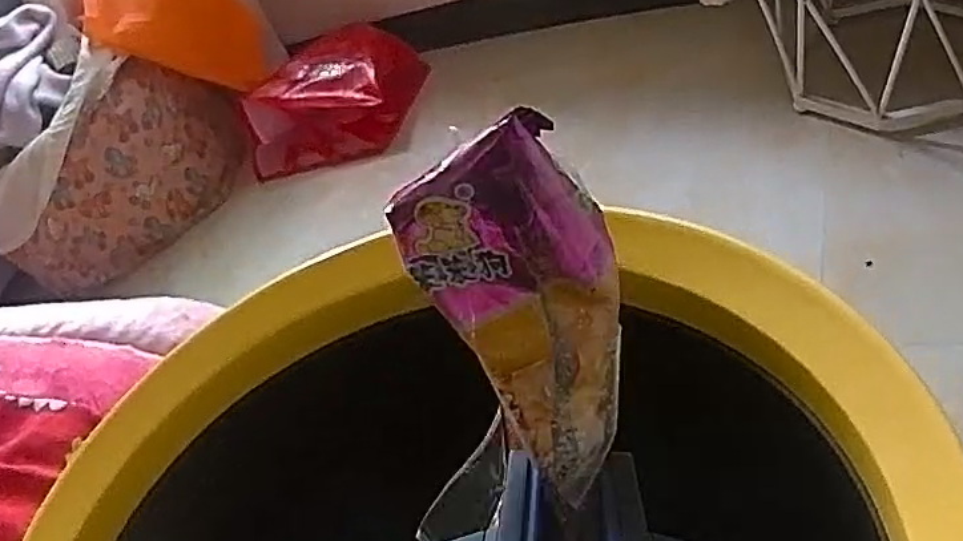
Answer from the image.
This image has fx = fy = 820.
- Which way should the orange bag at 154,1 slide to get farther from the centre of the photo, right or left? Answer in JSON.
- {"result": "left"}
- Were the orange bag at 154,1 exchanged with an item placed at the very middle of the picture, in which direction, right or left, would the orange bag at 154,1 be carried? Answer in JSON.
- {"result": "right"}
